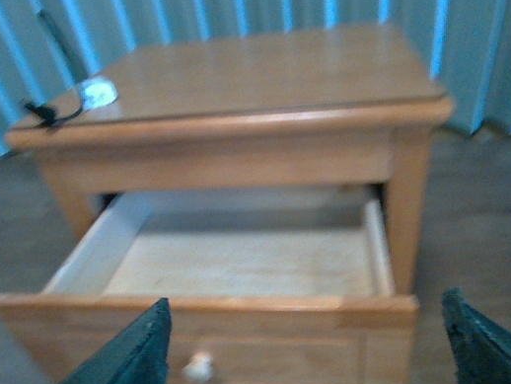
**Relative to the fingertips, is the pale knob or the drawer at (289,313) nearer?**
the drawer

